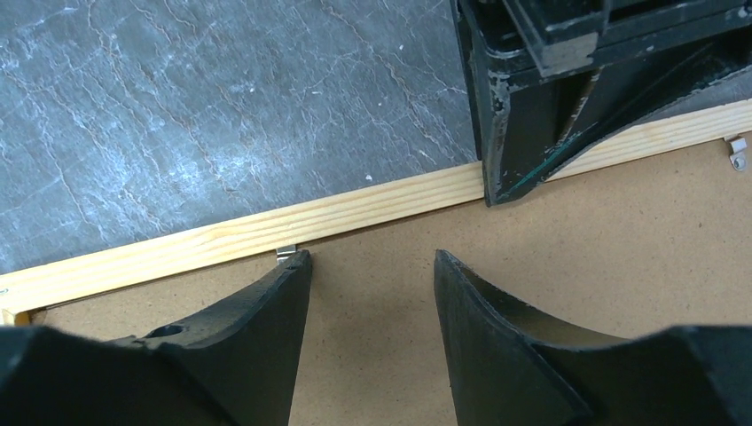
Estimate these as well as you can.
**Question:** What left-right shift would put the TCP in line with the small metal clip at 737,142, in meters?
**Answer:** 0.174 meters to the right

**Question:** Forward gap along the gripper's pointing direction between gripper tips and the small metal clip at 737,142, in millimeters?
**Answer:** 60 millimeters

